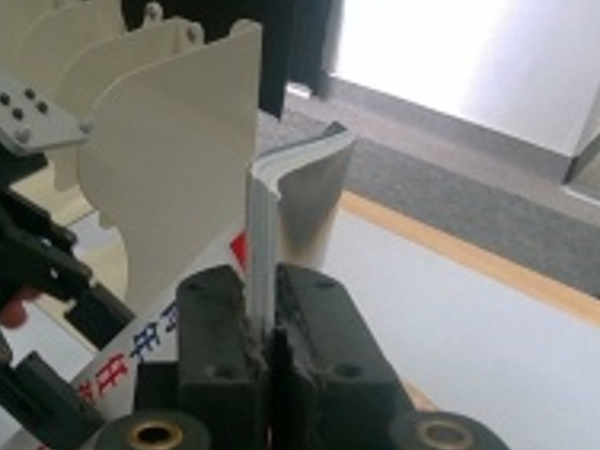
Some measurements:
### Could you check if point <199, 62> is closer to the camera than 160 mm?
no

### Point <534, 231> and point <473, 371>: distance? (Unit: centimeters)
135.4 cm

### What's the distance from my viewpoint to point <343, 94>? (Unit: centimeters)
212.4 cm

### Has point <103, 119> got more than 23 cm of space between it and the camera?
yes

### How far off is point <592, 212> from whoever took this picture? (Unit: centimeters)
178.2 cm

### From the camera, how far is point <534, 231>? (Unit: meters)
1.711 m

